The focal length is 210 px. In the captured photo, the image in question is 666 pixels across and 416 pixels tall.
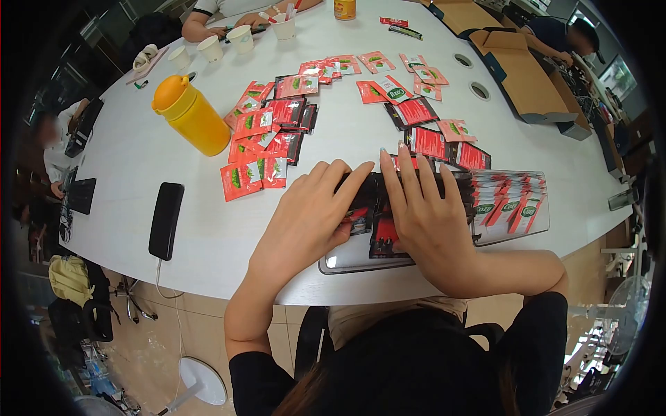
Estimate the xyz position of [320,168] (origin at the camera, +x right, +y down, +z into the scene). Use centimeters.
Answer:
(-1.7, -4.0, 21.9)

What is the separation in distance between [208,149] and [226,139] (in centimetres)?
4.7

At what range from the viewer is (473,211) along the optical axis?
0.230 meters

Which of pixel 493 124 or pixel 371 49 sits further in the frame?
pixel 371 49

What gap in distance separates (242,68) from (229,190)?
0.336 meters

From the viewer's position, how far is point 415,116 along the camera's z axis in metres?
0.353

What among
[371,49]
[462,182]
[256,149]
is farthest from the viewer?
[371,49]

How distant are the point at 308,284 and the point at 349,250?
0.260 feet

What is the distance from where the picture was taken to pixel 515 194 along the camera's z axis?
25.4cm

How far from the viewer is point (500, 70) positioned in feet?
1.138

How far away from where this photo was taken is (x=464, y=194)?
23.4 centimetres

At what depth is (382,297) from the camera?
0.314m

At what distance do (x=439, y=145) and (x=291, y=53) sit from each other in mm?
409

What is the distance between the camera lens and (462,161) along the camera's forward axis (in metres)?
0.333

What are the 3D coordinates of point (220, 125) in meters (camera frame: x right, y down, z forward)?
(-0.203, -0.142, 0.310)

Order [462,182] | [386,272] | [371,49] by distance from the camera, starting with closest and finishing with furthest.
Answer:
[462,182] < [386,272] < [371,49]

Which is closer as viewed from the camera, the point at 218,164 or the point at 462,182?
the point at 462,182

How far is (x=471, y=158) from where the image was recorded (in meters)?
0.332

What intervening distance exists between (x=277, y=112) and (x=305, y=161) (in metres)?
0.112

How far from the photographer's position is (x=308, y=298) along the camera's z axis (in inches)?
11.77

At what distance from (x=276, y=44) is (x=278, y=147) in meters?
0.354

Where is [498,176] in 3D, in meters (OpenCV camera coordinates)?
(0.250, -0.046, 0.258)
